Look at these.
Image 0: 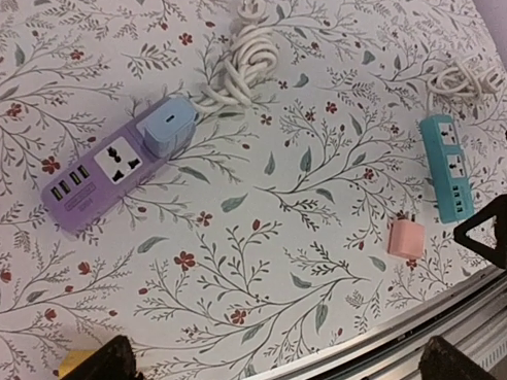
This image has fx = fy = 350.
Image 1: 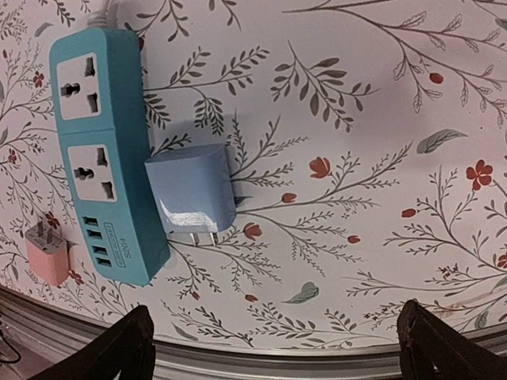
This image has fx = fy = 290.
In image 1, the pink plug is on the left.
